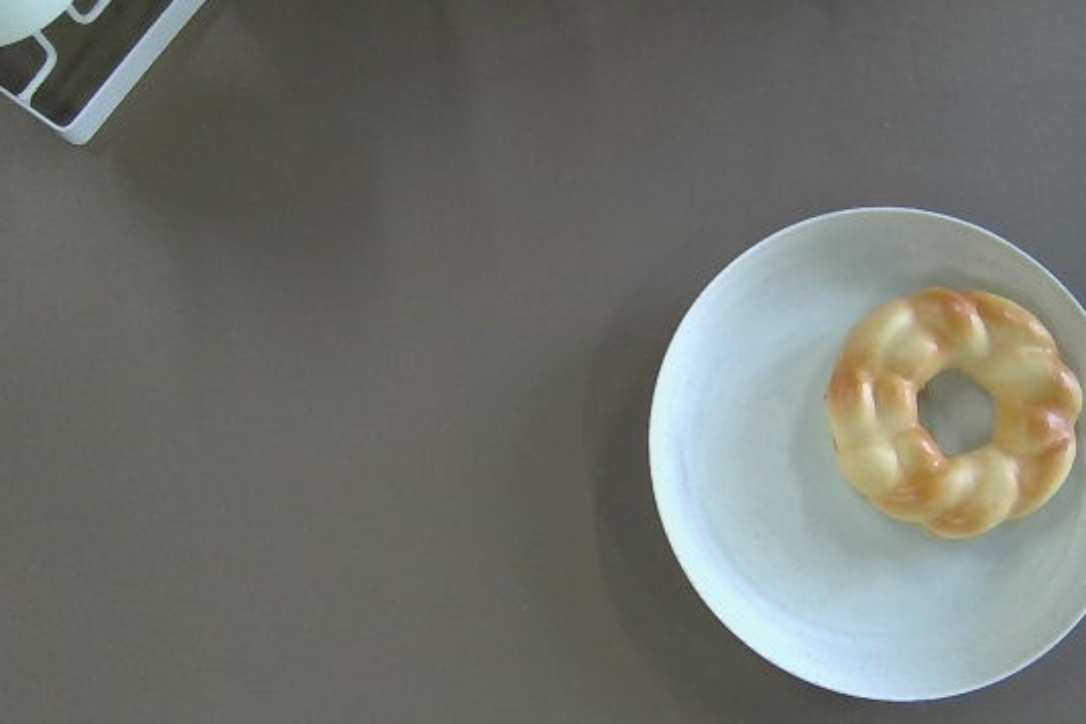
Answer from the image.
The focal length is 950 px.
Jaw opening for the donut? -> For the donut, the width is 99 mm.
